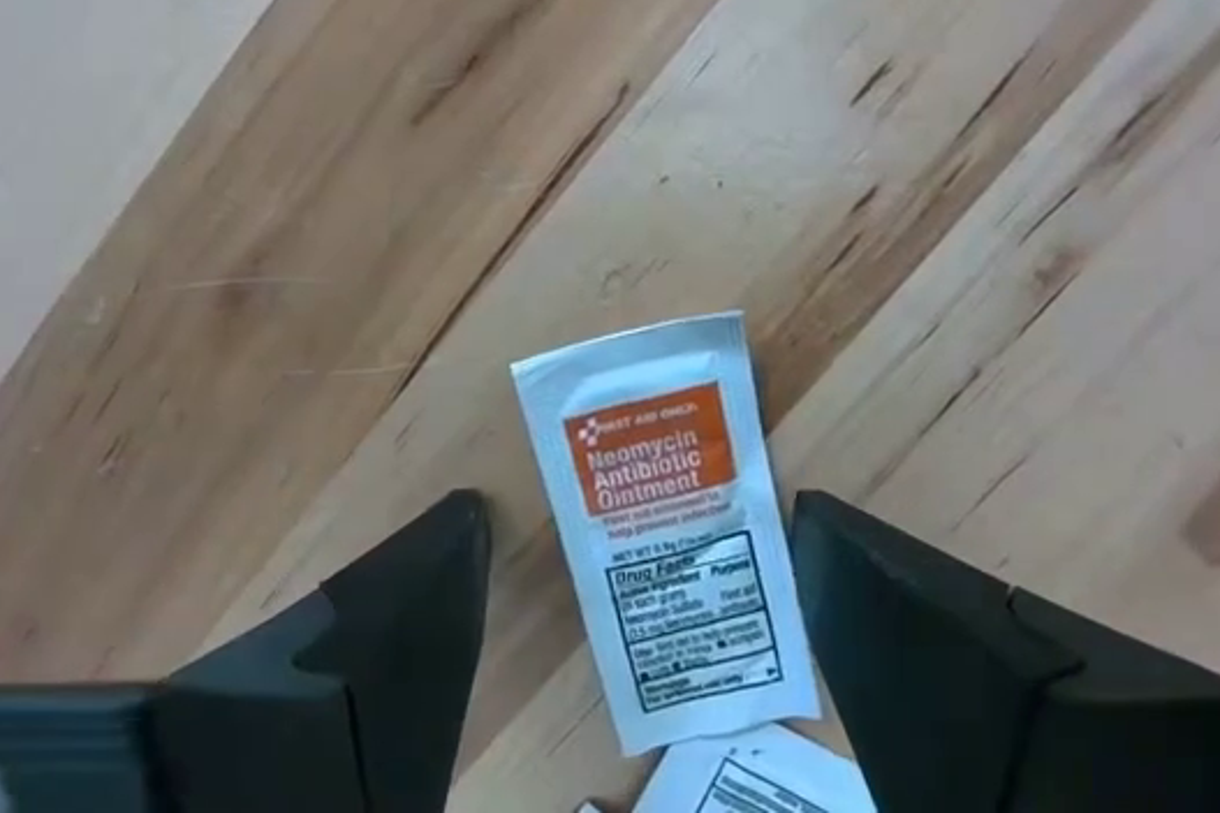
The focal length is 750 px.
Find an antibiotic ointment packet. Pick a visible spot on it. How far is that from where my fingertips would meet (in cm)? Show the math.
Where the fingertips would meet: at (649, 533), depth: about 11.0 cm
Antibiotic ointment packet: at (670, 529), depth: about 9.0 cm
Forward = object depth - fingertip depth = 9.0 - 11.0 = -2.0 cm
Right of the fingertips: about 0.1 cm
Down from the fingertips: about -0.4 cm
Distance = sqrt(forward^2 + right^2 + down^2) = sqrt((-2.0)^2 + 0.1^2 + (-0.4)^2) = 2.0 cm
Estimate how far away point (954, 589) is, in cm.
7.4
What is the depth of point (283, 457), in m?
0.088
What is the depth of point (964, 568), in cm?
7.8
